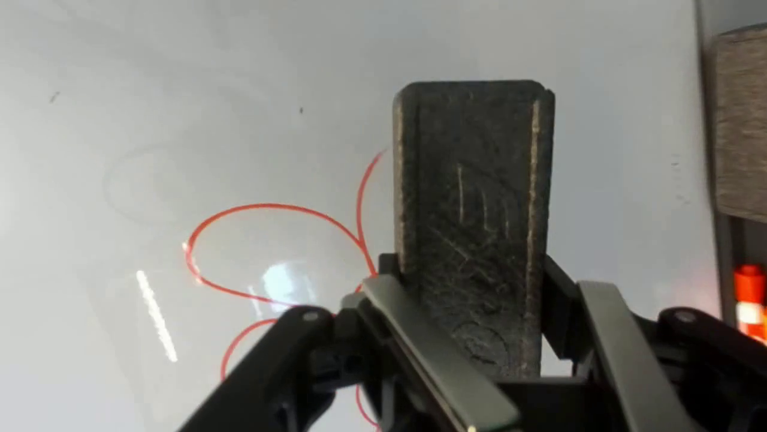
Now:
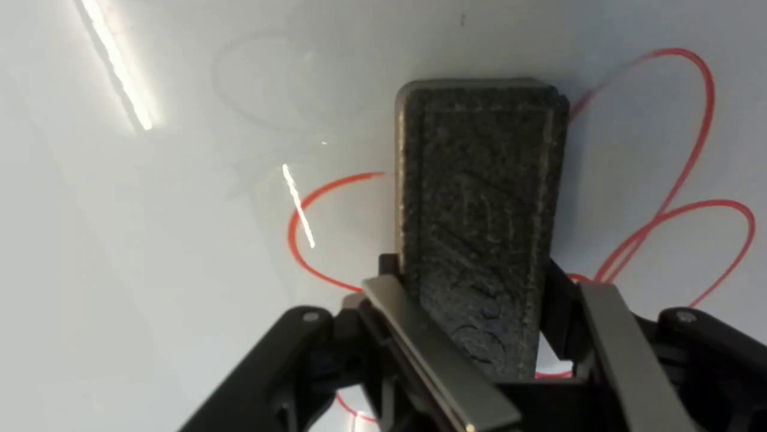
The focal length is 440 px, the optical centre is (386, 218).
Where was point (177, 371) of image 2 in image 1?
[77, 388]
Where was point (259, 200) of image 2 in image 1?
[166, 227]
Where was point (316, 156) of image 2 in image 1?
[211, 194]
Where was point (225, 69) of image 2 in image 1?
[146, 134]
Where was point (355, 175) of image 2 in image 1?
[240, 207]
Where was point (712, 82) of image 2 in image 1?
hidden
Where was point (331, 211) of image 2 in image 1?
[221, 234]
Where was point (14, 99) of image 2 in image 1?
out of view
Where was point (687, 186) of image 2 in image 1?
hidden
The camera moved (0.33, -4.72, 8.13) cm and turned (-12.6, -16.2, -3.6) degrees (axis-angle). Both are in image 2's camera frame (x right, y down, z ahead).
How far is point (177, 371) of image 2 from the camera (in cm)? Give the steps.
Same point in image 1: (77, 388)
Lens distortion: small
Corrected for the turn = (77, 388) rotated by (12.6, 16.2, 3.6) degrees = (240, 256)
Disparity in y = 256 - 371 = -115 px
Pixels from centre = 256 - 218 = 38 px
Depth = (focal length × move down - pixels from centre × move ahead) / disparity = (440 × (-4.72) - 38 × 8.13) / (-115) = (-2076.8 - 308.94) / (-115) = -2385.74 / (-115) = 20.7 cm
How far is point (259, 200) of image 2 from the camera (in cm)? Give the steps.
Same point in image 1: (166, 227)
Lens distortion: small
Corrected for the turn = (166, 227) rotated by (12.6, 16.2, 3.6) degrees = (306, 123)
Disparity in y = 123 - 200 = -77 px
Pixels from centre = 123 - 218 = -95 px
Depth = (focal length × move down - pixels from centre × move ahead) / disparity = (440 × (-4.72) - (-95) × 8.13) / (-77) = (-2076.8 - (-772.35)) / (-77) = -1304.45 / (-77) = 16.9 cm
